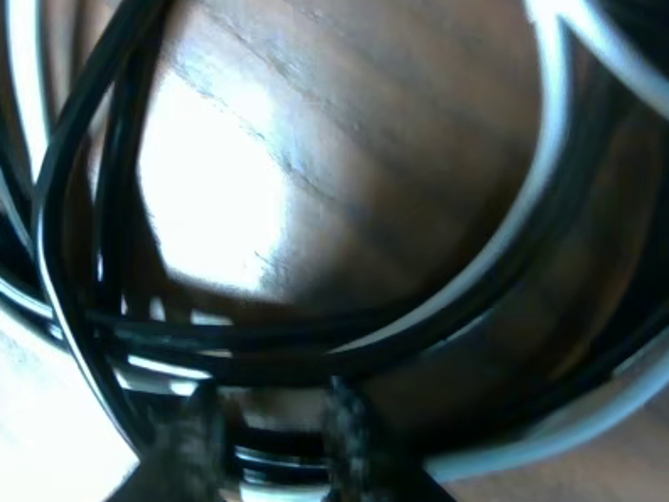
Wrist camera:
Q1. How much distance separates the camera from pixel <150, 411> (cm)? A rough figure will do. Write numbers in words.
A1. Ten centimetres.

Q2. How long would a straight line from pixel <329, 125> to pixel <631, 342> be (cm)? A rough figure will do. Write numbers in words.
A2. Six centimetres.

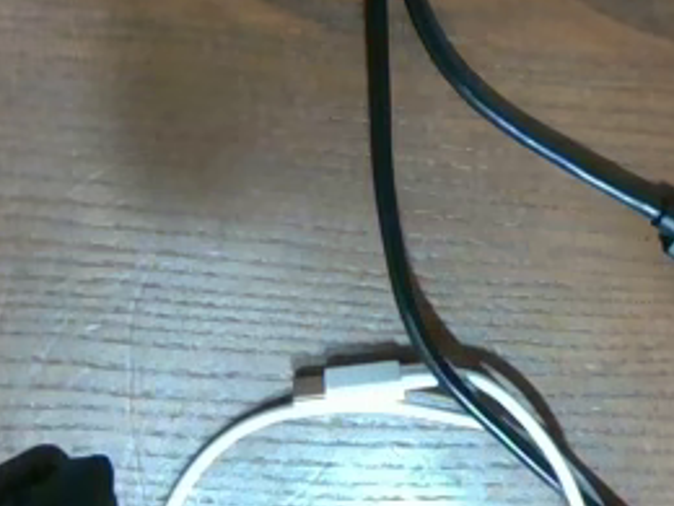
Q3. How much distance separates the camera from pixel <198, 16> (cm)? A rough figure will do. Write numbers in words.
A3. Eighteen centimetres.

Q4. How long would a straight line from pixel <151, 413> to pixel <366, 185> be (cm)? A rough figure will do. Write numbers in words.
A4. Seven centimetres.

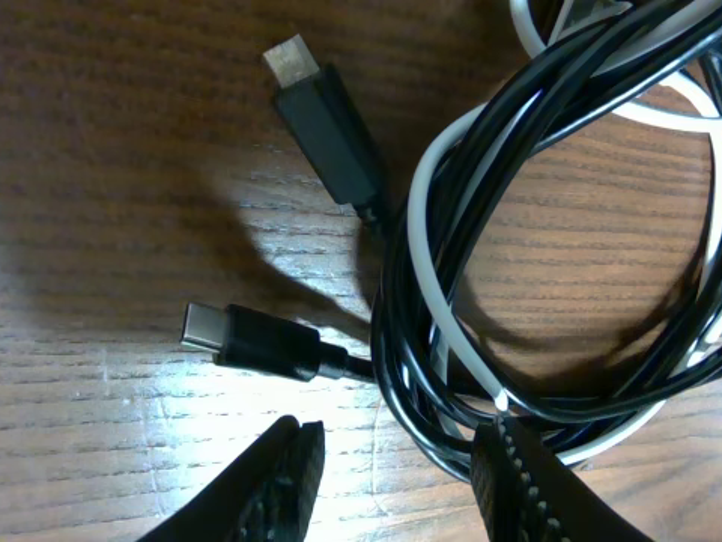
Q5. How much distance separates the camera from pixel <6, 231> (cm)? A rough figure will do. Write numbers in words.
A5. Eight centimetres.

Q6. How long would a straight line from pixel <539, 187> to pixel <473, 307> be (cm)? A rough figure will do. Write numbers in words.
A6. Three centimetres.

